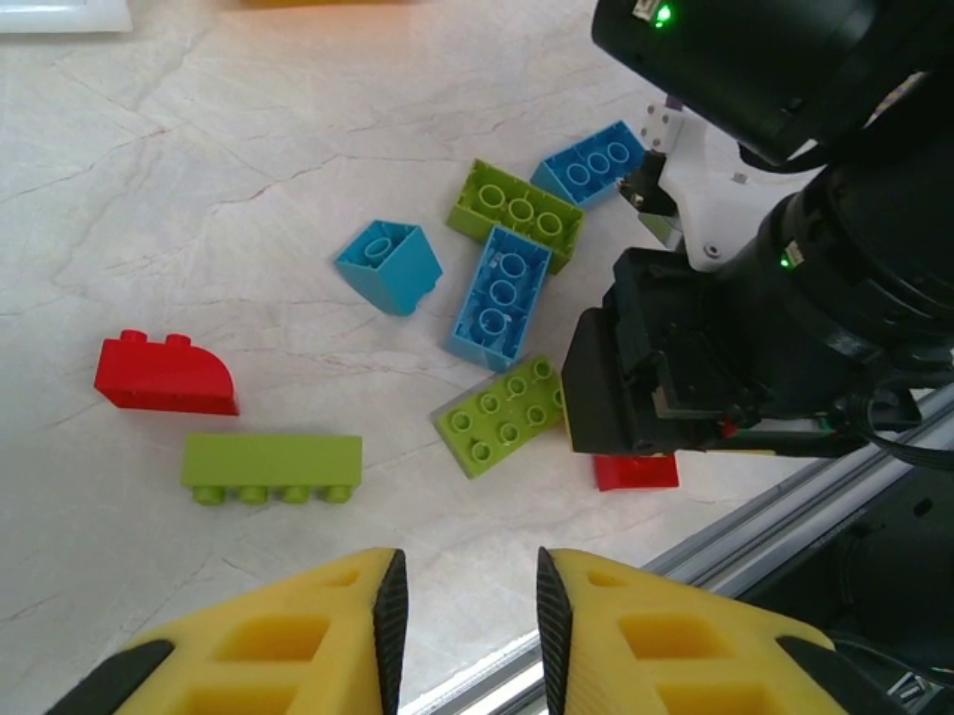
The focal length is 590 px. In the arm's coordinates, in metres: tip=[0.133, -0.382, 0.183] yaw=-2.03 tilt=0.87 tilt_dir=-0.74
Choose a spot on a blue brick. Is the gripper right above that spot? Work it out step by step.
Blue brick: pixel (495, 316)
Going straight down, the gripper lands at: (349, 584)
Gap right in the picture: about 0.057 m
Gap up in the picture: about 0.115 m
Picture right, in the arm's axes = (cos(yaw), sin(yaw)) = (cos(-2.03), sin(-2.03)) = (-0.443, -0.896)
Picture up, in the arm's axes = (-sin(yaw), cos(yaw)) = (0.896, -0.443)
Move = gap right * picture right + gap up * picture up = 0.057 * (-0.443, -0.896) + 0.115 * (0.896, -0.443) = (0.078, -0.102) m
Goal = tip + move = (0.133, -0.382) + (0.078, -0.102) = (0.211, -0.484) m
Length of the move = sqrt(0.078^2 + (-0.102)^2) = 0.128 m
Lined up (within 0.02 m)? 0.128 >= 0.02, so no
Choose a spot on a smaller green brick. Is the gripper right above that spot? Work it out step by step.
Smaller green brick: pixel (488, 425)
Going straight down, the gripper lands at: (349, 584)
Gap right in the picture: about 0.057 m
Gap up in the picture: about 0.067 m
Picture right, in the arm's axes = (cos(yaw), sin(yaw)) = (cos(-2.03), sin(-2.03)) = (-0.443, -0.896)
Picture up, in the arm's axes = (-sin(yaw), cos(yaw)) = (0.896, -0.443)
Move = gap right * picture right + gap up * picture up = 0.057 * (-0.443, -0.896) + 0.067 * (0.896, -0.443) = (0.035, -0.081) m
Goal = tip + move = (0.133, -0.382) + (0.035, -0.081) = (0.168, -0.463) m
Length of the move = sqrt(0.035^2 + (-0.081)^2) = 0.088 m
Lined up (within 0.02 m)? 0.088 >= 0.02, so no
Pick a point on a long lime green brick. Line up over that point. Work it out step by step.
Long lime green brick: pixel (495, 197)
Going straight down, the gripper lands at: (349, 584)
Gap right in the picture: about 0.058 m
Gap up in the picture: about 0.181 m
Picture right, in the arm's axes = (cos(yaw), sin(yaw)) = (cos(-2.03), sin(-2.03)) = (-0.443, -0.896)
Picture up, in the arm's axes = (-sin(yaw), cos(yaw)) = (0.896, -0.443)
Move = gap right * picture right + gap up * picture up = 0.058 * (-0.443, -0.896) + 0.181 * (0.896, -0.443) = (0.136, -0.132) m
Goal = tip + move = (0.133, -0.382) + (0.136, -0.132) = (0.269, -0.514) m
Length of the move = sqrt(0.136^2 + (-0.132)^2) = 0.190 m
Already lined up (within 0.02 m)? 0.190 >= 0.02, so no
